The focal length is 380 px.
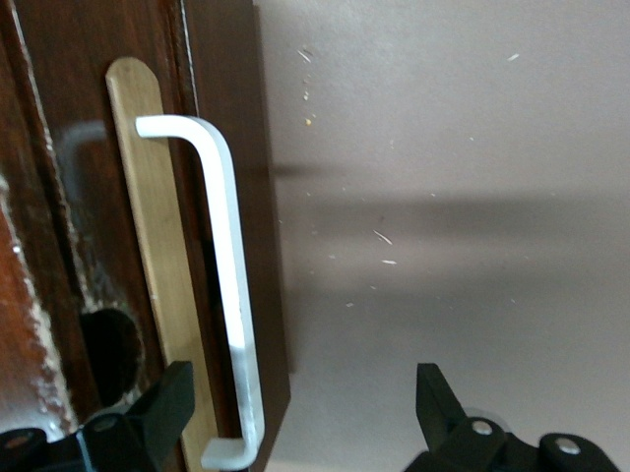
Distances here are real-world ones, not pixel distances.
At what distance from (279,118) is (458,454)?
0.246 metres

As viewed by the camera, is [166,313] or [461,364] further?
[461,364]

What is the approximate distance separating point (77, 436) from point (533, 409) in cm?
33.9

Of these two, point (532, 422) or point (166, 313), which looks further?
point (532, 422)

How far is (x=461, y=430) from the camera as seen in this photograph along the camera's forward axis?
0.104 meters

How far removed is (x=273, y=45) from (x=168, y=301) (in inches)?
7.79

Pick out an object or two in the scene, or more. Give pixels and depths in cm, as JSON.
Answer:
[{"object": "handle", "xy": [231, 295], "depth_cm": 15.8}]

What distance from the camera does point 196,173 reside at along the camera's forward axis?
0.175 metres

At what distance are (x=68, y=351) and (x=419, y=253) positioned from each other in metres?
0.238

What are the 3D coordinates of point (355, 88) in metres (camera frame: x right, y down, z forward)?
(0.026, -0.106, 0.267)

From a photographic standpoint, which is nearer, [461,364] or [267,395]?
[267,395]

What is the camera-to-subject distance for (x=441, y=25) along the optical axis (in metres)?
0.246

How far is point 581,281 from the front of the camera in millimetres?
280

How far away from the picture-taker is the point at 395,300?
0.310m

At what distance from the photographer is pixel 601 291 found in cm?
28.0

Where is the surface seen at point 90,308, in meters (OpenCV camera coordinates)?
(-0.075, 0.022, 0.125)

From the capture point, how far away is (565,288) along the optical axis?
284mm

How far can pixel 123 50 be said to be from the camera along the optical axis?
0.454 ft
